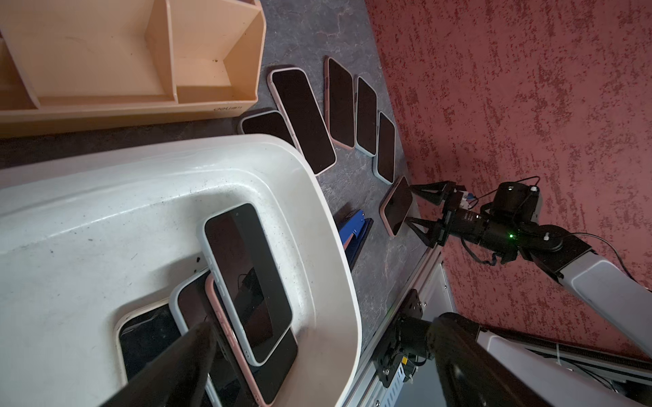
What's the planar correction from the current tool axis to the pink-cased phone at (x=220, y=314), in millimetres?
Left: 96 millimetres; down: 96 millimetres.
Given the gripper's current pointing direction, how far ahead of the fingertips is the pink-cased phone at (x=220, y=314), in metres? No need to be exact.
0.08 metres.
